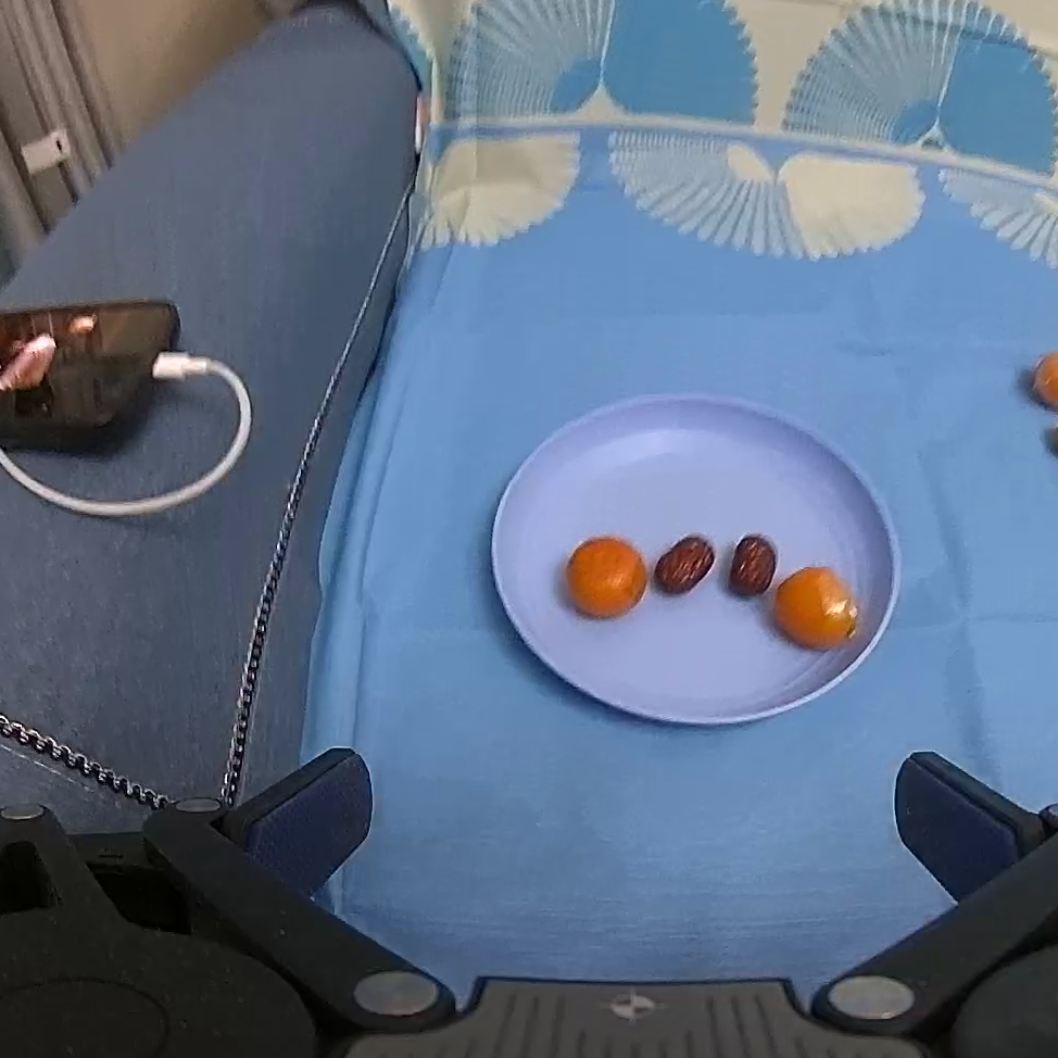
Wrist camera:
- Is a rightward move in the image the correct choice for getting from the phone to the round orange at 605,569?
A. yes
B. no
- A
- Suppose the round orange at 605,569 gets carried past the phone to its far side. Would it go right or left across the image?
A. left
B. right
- A
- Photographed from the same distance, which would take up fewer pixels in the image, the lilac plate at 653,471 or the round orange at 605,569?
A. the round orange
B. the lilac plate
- A
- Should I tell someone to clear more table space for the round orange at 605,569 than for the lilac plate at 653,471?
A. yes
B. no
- B
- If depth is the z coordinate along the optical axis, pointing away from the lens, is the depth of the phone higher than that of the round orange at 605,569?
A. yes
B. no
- B
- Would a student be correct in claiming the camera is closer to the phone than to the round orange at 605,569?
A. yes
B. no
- A
